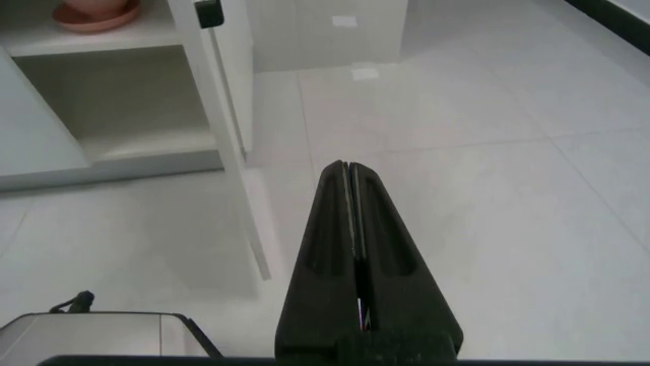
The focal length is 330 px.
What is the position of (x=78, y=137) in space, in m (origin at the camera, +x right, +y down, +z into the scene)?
(-0.645, -0.131, 0.870)

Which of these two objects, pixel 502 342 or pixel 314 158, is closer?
pixel 502 342

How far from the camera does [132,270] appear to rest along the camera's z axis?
76.6cm

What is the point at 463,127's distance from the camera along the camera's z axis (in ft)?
3.64

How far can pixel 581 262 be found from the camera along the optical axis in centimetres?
78.7

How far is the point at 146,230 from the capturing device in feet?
2.75

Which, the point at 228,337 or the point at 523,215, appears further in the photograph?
the point at 523,215

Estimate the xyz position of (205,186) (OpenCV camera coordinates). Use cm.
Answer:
(-32.9, 0.0, 93.5)

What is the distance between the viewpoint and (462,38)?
1.53 meters

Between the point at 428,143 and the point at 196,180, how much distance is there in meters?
0.72

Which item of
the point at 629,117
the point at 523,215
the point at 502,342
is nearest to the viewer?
the point at 502,342

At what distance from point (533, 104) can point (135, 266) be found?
1.37 meters

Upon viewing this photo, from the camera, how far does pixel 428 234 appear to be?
839mm

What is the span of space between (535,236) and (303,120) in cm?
76.3

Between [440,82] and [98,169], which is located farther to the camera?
[440,82]

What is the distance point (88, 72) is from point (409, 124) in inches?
42.12

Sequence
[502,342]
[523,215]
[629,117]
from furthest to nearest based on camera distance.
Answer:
[629,117] > [523,215] > [502,342]

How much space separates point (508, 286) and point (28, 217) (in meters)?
1.21

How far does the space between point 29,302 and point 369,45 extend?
52.24 inches

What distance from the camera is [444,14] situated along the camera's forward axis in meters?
1.70

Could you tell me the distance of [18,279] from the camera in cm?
75.9

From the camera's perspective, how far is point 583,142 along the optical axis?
1063mm

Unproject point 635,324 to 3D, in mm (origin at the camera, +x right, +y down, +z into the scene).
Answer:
(659, 289, 694)
